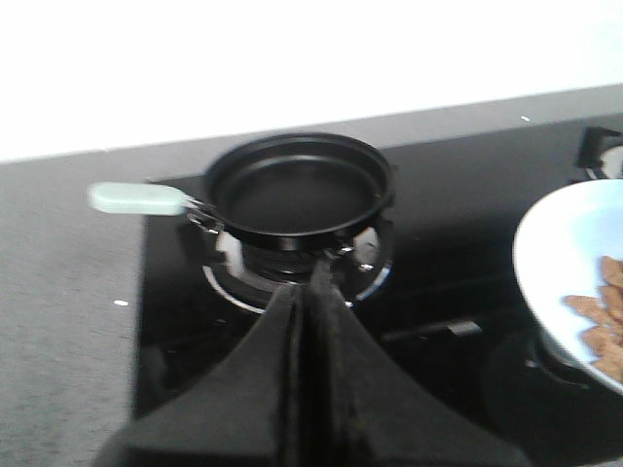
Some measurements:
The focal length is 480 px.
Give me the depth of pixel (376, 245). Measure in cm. Approximately 45.0 cm.
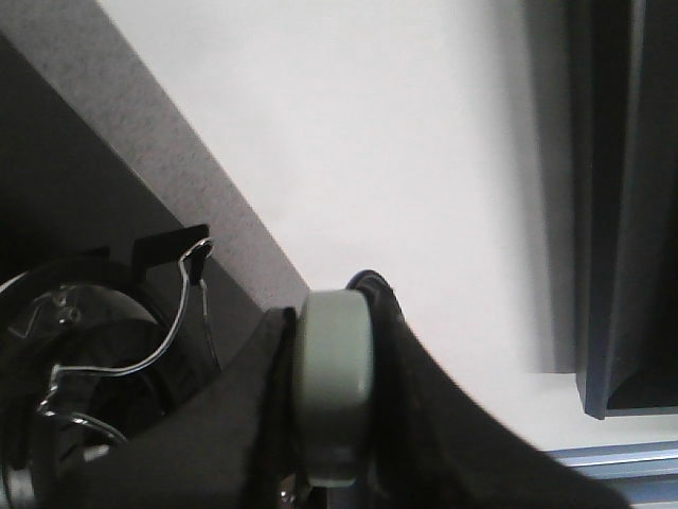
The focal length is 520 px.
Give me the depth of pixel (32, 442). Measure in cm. Approximately 20.8 cm.
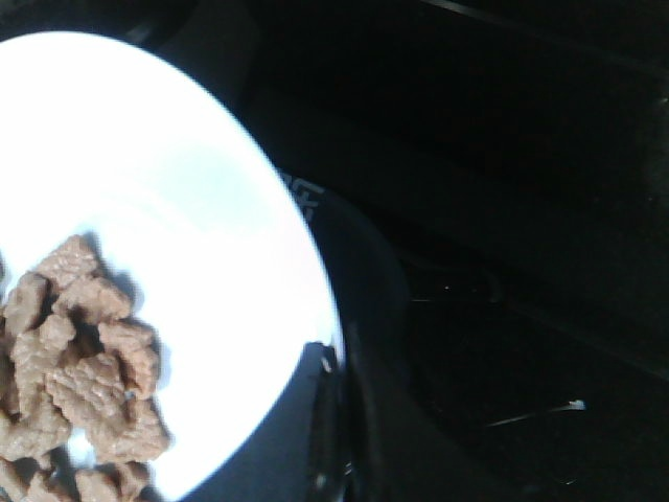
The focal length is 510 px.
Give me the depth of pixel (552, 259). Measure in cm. Approximately 18.9 cm.
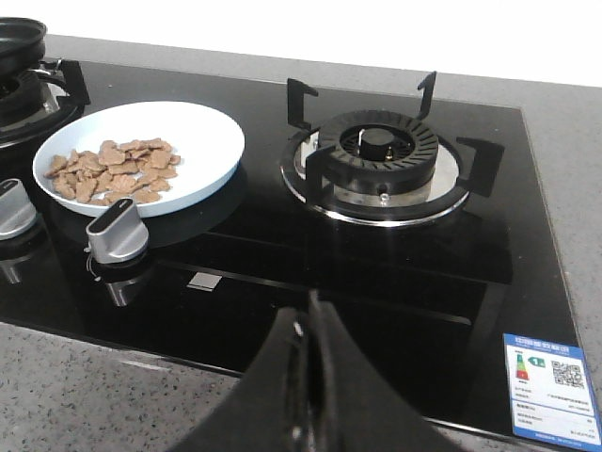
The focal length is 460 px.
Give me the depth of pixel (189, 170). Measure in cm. Approximately 43.4 cm.
